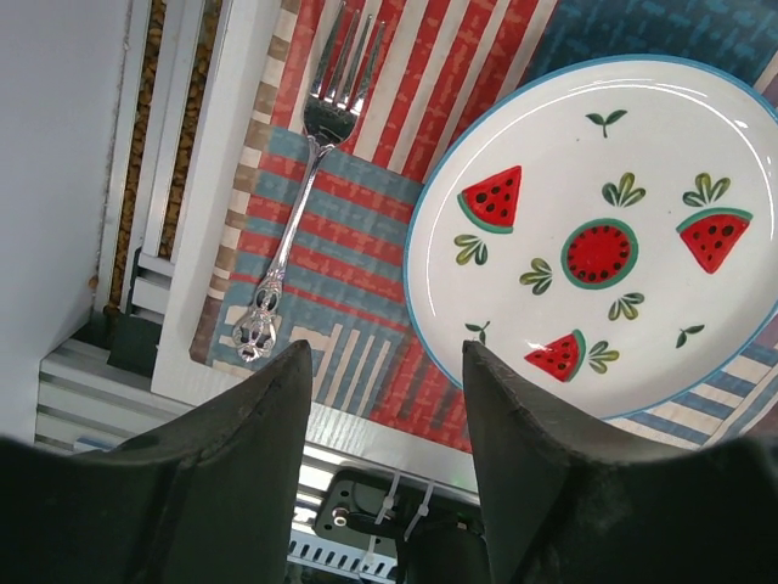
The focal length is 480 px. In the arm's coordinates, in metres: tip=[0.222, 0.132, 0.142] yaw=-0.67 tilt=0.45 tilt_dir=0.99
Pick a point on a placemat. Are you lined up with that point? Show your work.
Placemat: pixel (455, 55)
Going straight down, the gripper lands at: (398, 232)
Error right in the picture ≈ 0.028 m
Error up in the picture ≈ 0.089 m
Picture right, in the arm's axes = (cos(yaw), sin(yaw)) = (cos(-0.67), sin(-0.67)) = (0.784, -0.621)
Picture up, in the arm's axes = (-sin(yaw), cos(yaw)) = (0.621, 0.784)
Move = error right × picture right + error up × picture up = 0.028 × (0.784, -0.621) + 0.089 × (0.621, 0.784) = (0.077, 0.052) m
Target = tip + move = (0.222, 0.132) + (0.077, 0.052) = (0.299, 0.184) m
Length of the move = √(0.077² + 0.052²) = 0.093 m
Lined up (within 0.02 m)? 0.093 ≥ 0.02, so no
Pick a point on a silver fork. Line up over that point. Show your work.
Silver fork: pixel (333, 106)
Going straight down, the gripper lands at: (398, 232)
Error right in the picture ≈ -0.031 m
Error up in the picture ≈ 0.066 m
Picture right, in the arm's axes = (cos(yaw), sin(yaw)) = (cos(-0.67), sin(-0.67)) = (0.784, -0.621)
Picture up, in the arm's axes = (-sin(yaw), cos(yaw)) = (0.621, 0.784)
Move = error right × picture right + error up × picture up = -0.031 × (0.784, -0.621) + 0.066 × (0.621, 0.784) = (0.017, 0.071) m
Target = tip + move = (0.222, 0.132) + (0.017, 0.071) = (0.239, 0.203) m
Length of the move = √(0.017² + 0.071²) = 0.073 m
Lined up before the move (within 0.02 m)? 0.073 ≥ 0.02, so no
